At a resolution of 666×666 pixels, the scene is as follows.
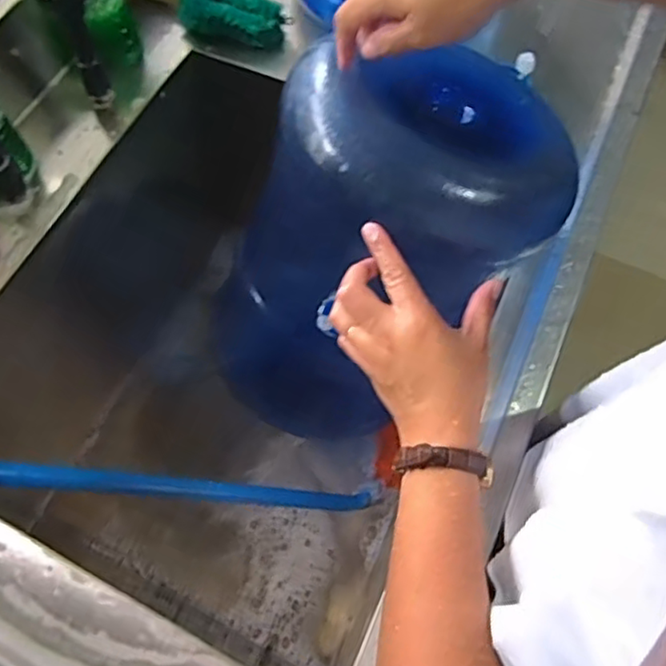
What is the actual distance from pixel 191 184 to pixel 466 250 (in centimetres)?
44.4

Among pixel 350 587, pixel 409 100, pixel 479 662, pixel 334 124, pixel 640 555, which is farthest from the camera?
pixel 350 587

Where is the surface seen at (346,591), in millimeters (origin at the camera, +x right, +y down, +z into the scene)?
(9, 313, 785)

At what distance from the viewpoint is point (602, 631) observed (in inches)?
9.57

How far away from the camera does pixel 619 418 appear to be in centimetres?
33.5

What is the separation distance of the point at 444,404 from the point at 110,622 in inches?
11.48

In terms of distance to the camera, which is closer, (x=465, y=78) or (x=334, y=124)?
(x=334, y=124)

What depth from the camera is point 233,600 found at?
764 mm

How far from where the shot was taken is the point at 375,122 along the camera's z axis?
44.1cm

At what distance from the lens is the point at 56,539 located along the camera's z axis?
0.767 m

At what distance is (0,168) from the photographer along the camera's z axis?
0.561 meters

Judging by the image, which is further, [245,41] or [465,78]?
[245,41]

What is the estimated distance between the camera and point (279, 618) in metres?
0.754

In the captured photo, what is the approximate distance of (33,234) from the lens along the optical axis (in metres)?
0.590

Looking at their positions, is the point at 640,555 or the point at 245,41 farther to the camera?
the point at 245,41

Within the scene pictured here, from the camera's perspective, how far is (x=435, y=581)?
0.376 metres

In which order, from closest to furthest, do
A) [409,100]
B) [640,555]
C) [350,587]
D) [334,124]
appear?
[640,555] → [334,124] → [409,100] → [350,587]

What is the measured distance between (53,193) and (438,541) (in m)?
0.497

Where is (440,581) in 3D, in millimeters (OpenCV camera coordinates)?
(59, 142, 376)

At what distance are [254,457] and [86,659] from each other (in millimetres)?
409

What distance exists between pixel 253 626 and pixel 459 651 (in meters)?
0.453

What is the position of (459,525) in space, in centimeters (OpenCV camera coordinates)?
(7.2, 11.4, 39.1)

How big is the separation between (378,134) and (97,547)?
0.617m
